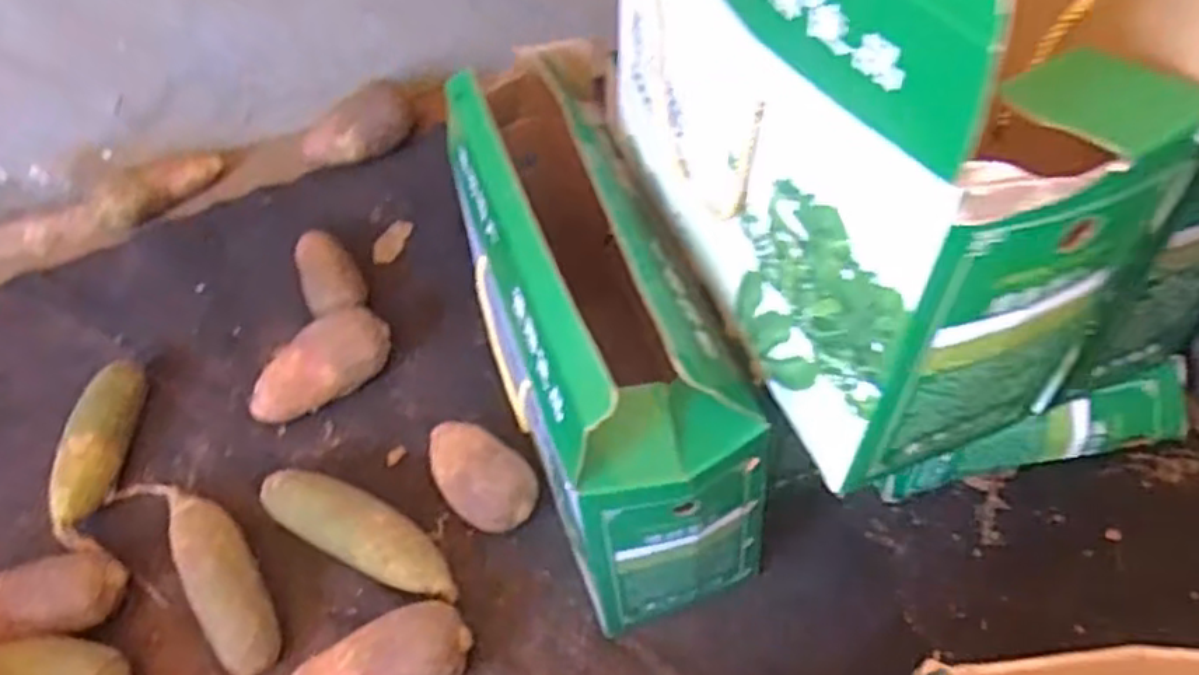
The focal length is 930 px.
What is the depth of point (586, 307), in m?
0.699
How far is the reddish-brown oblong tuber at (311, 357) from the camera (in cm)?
94.7
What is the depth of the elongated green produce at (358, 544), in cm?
84.1
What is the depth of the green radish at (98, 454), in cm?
91.3
